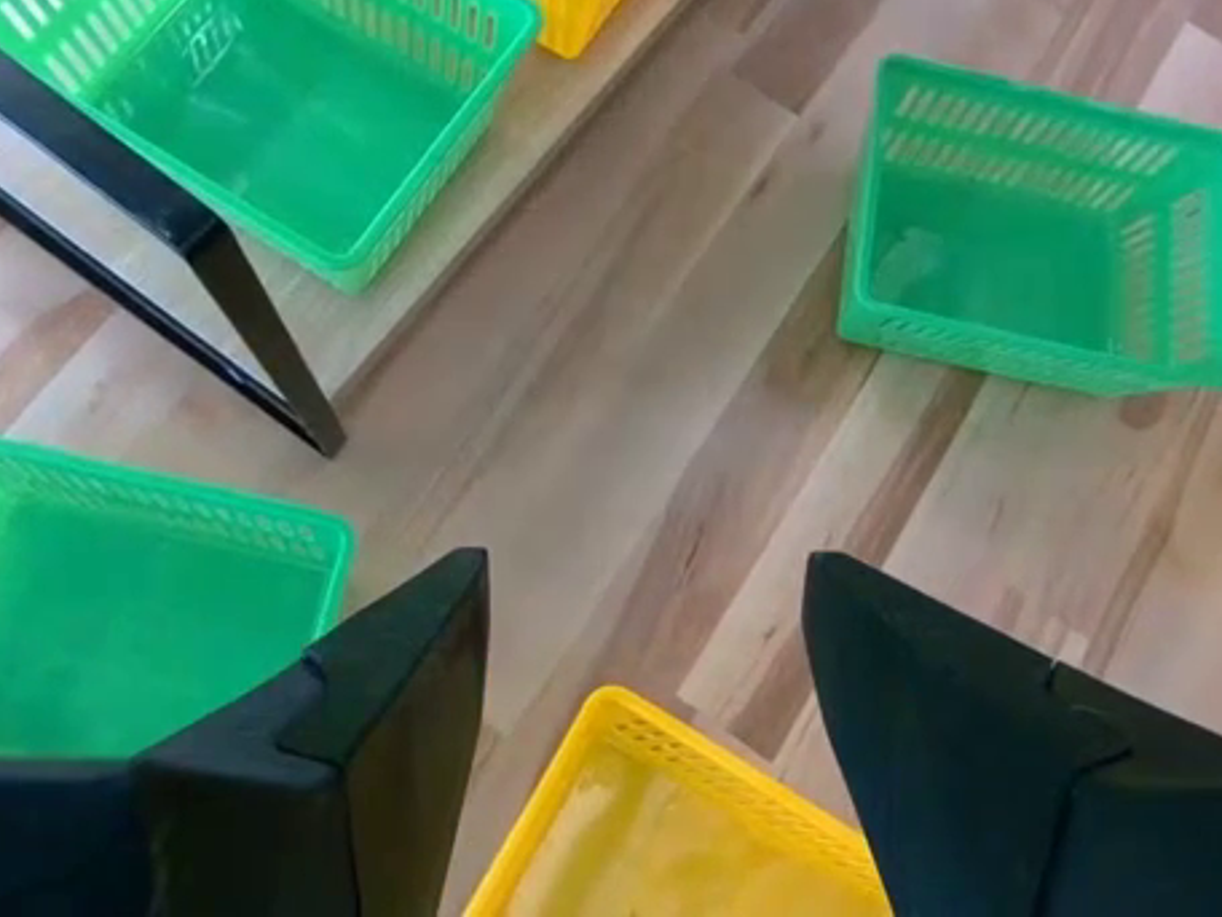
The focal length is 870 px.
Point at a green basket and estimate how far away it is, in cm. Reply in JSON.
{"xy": [1046, 221], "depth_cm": 39.4}
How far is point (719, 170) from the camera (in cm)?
38.6
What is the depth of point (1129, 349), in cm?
37.0
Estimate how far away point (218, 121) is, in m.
0.317
